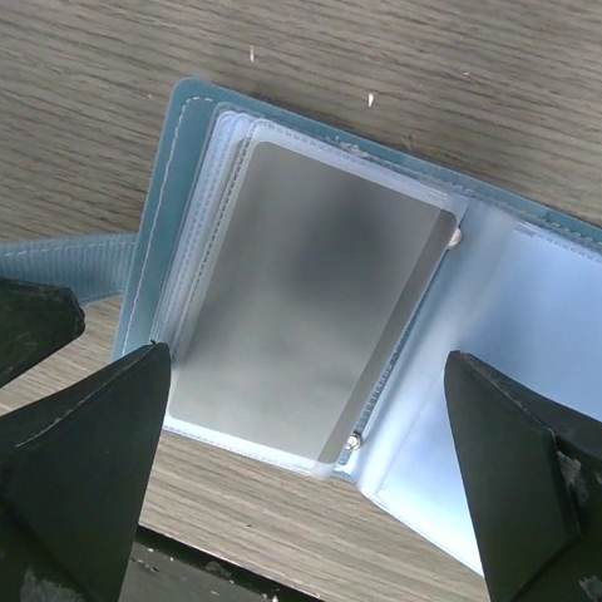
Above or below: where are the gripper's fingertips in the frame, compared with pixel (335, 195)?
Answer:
below
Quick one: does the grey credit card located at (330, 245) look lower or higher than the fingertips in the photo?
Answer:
higher
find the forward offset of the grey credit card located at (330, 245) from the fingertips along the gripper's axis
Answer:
0.6 inches
